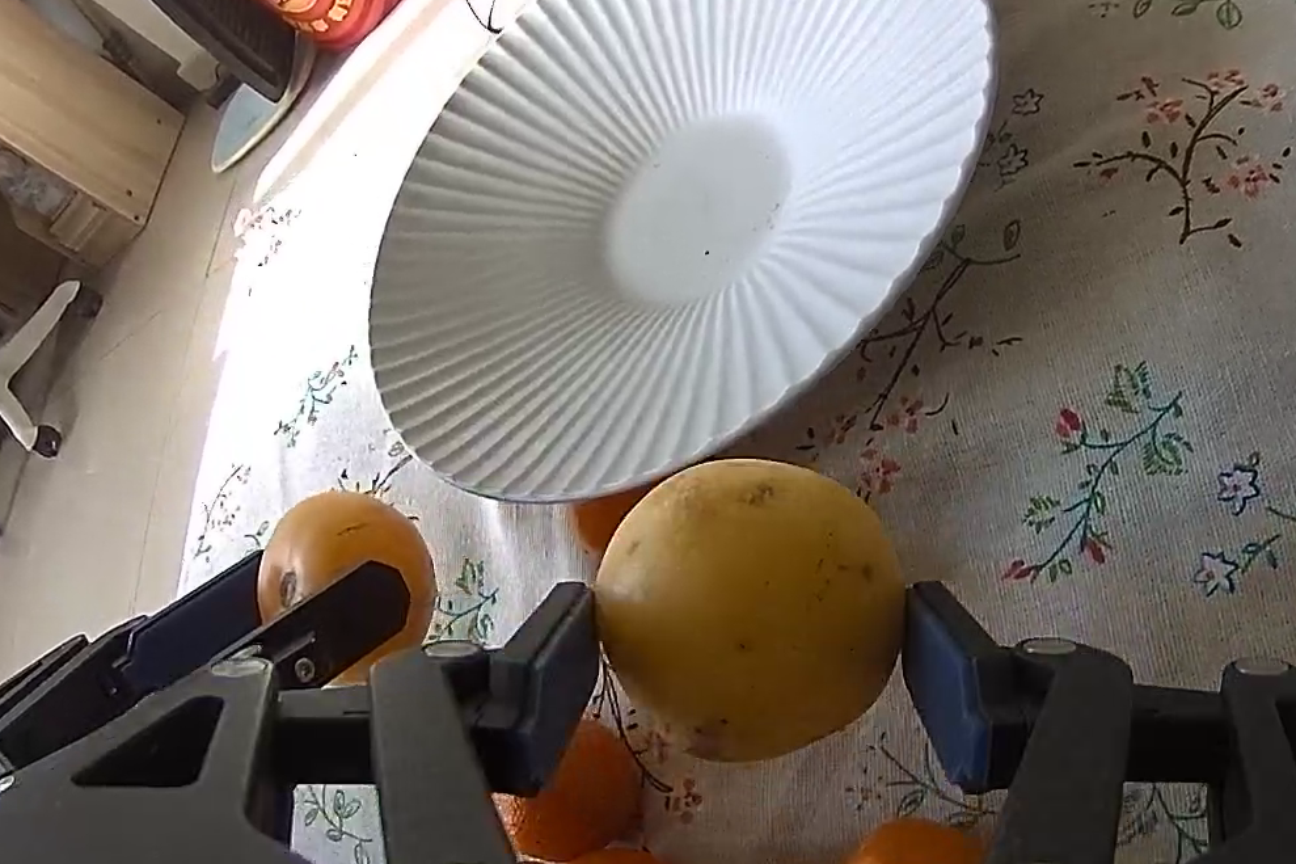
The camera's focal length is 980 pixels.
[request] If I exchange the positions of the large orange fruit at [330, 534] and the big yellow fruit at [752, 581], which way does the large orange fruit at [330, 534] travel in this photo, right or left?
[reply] Right
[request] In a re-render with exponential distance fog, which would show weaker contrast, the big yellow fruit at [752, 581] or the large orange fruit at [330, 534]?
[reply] The large orange fruit
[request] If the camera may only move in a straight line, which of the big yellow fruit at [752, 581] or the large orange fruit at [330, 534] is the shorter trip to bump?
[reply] The big yellow fruit
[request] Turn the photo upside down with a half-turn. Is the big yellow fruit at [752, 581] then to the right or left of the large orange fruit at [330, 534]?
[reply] Left
